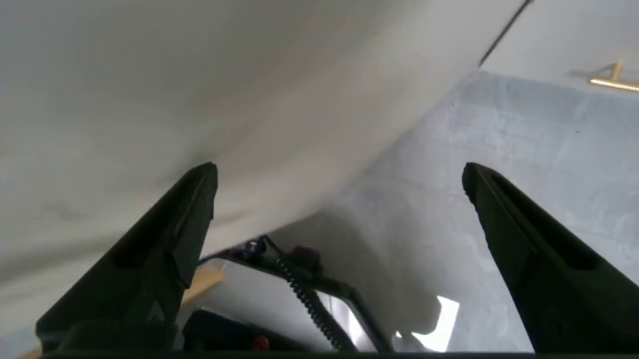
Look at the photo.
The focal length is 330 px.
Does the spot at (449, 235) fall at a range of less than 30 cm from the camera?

no

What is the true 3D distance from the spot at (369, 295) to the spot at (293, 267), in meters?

It's about 0.280 m.

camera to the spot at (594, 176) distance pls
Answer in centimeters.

The spot at (594, 176) sits about 60.7 cm away.

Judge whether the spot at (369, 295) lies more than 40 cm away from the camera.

yes

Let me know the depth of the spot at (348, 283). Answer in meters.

Maybe 0.731 m.

